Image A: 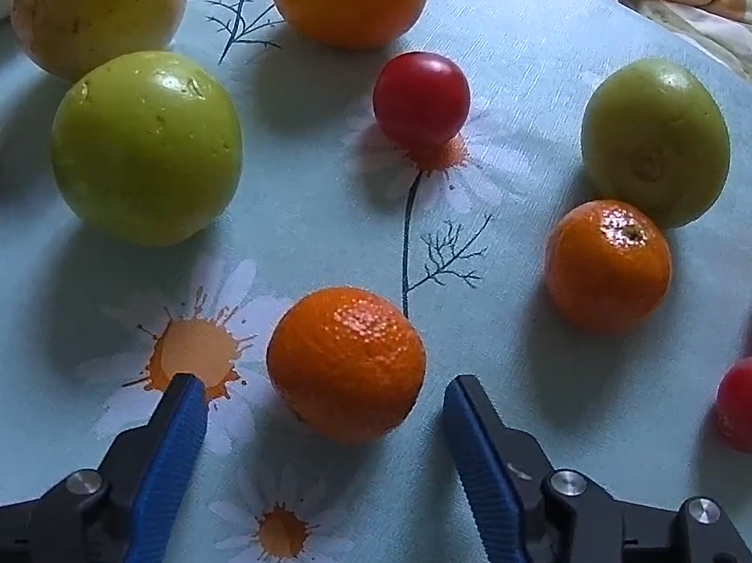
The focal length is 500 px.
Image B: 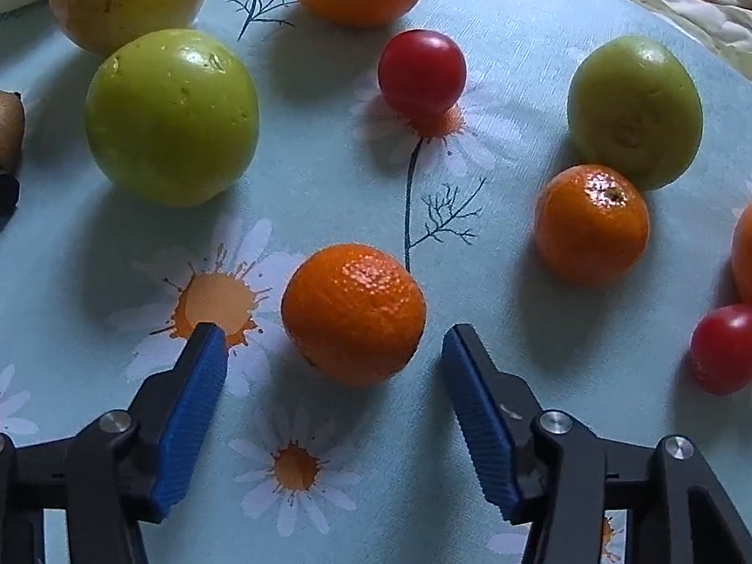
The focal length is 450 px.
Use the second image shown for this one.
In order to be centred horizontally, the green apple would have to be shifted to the right.
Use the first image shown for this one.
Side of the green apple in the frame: left.
